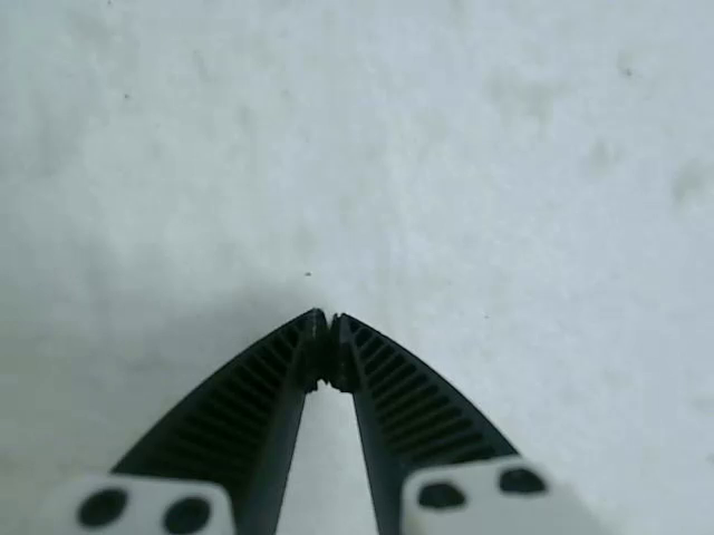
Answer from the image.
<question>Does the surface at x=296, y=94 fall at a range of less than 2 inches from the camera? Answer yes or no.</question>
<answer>No</answer>
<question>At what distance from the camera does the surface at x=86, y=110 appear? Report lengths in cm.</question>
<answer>12.3 centimetres</answer>
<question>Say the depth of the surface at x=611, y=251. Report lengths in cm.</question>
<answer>14.7 centimetres</answer>
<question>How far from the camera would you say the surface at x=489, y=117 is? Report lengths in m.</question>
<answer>0.141 metres</answer>
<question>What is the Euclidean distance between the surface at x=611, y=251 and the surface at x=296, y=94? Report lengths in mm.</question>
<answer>100 millimetres</answer>
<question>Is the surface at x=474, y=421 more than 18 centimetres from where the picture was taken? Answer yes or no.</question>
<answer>No</answer>
